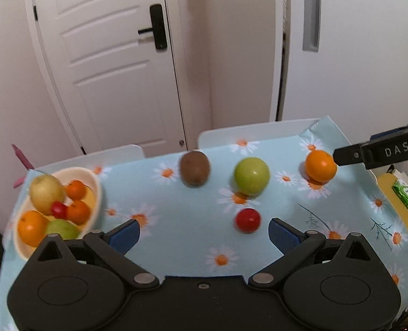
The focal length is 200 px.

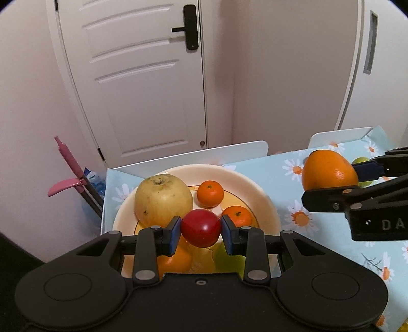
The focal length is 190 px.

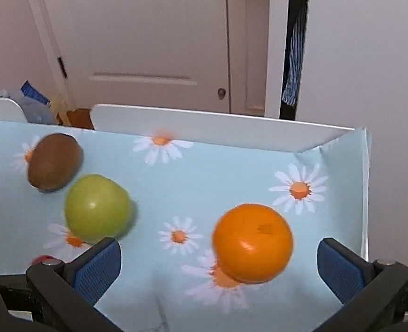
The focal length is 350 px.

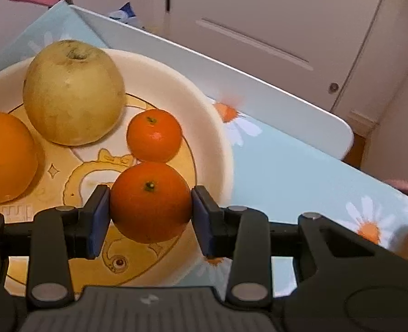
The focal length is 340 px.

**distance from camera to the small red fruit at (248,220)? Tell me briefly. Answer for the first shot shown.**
That's 24.2 cm.

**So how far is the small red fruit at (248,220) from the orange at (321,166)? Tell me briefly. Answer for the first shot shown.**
Looks like 15.4 cm.

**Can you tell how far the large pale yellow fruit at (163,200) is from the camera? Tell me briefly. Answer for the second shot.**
Roughly 20.4 cm from the viewpoint.

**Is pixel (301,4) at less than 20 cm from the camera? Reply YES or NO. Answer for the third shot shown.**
NO

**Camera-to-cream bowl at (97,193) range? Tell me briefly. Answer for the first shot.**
Maybe 27.6 cm.

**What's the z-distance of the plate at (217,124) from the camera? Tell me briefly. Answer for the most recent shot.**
It's roughly 22.2 cm from the lens.

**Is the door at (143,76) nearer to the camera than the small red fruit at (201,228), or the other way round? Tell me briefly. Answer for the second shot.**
The small red fruit is closer.

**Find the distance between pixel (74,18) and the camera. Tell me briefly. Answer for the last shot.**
Close to 26.5 cm.

